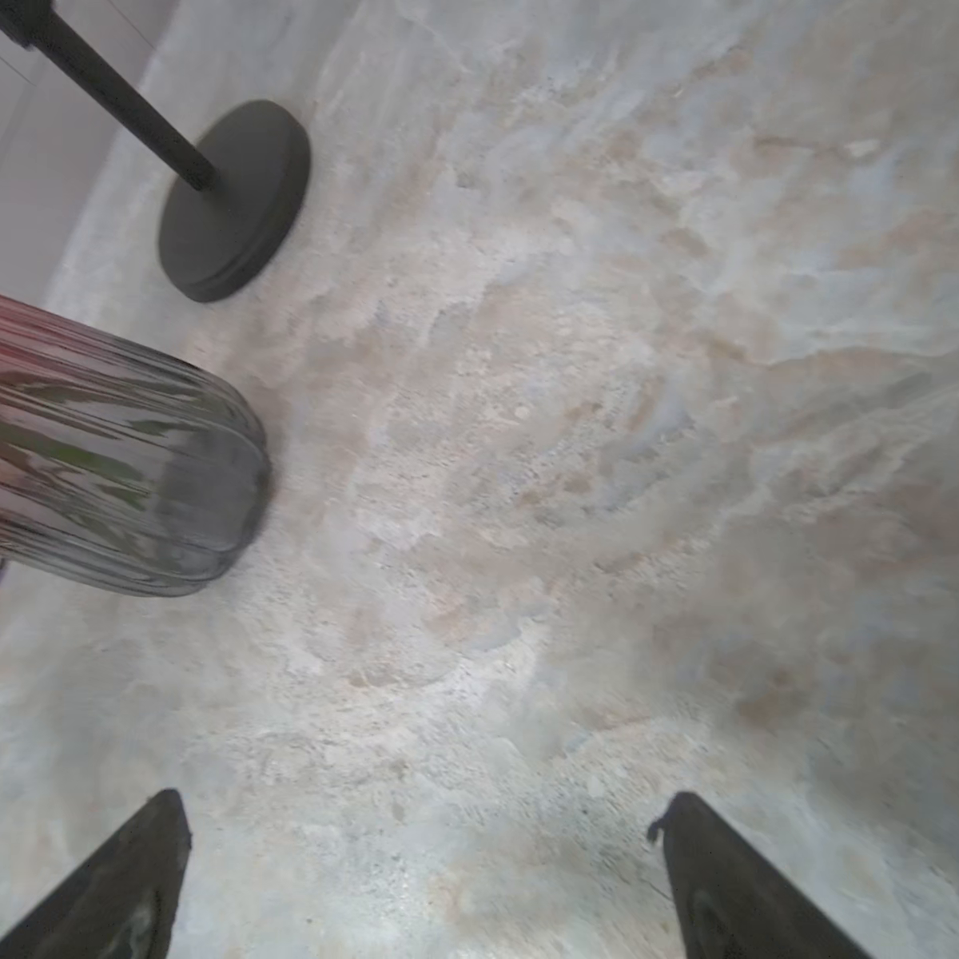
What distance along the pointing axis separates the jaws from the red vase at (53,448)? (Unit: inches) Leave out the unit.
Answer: 4.5
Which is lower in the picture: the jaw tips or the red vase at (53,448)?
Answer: the jaw tips
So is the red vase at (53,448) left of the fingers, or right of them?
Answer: left
